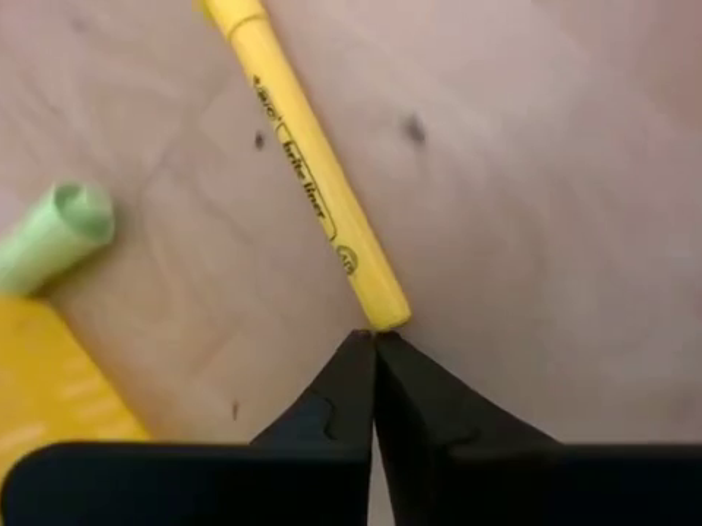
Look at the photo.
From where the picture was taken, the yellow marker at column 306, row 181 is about 103 mm away.
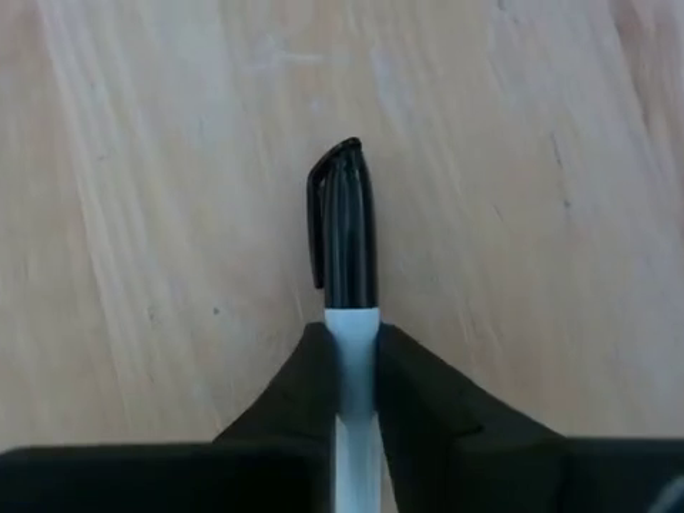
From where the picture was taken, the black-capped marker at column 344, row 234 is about 77 mm away.
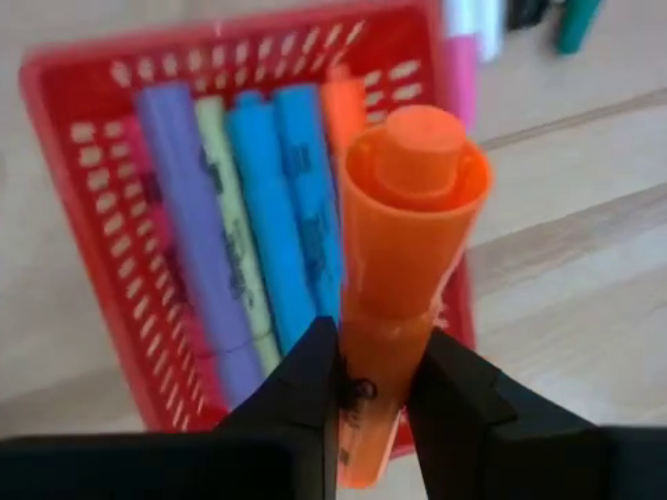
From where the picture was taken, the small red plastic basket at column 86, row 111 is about 131 mm away.
